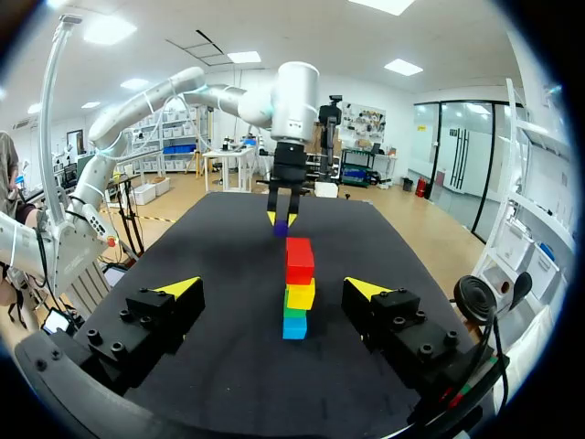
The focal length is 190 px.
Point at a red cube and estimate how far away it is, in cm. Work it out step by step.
Pixel: (299, 251)
Edge pixels: (286, 261), (313, 261)
Size in pixels = 313 - 286 = 27 px
Actual size: about 3.1 cm
Depth = focal length * actual size / size in pixels = 190 * 3.1 / 27 = 21.8 cm
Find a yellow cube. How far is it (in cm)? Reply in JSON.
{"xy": [302, 294], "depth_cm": 20.8}
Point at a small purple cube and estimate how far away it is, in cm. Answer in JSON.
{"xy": [281, 228], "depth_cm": 46.3}
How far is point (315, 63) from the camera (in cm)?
313.7
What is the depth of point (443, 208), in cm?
302.4
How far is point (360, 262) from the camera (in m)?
0.395
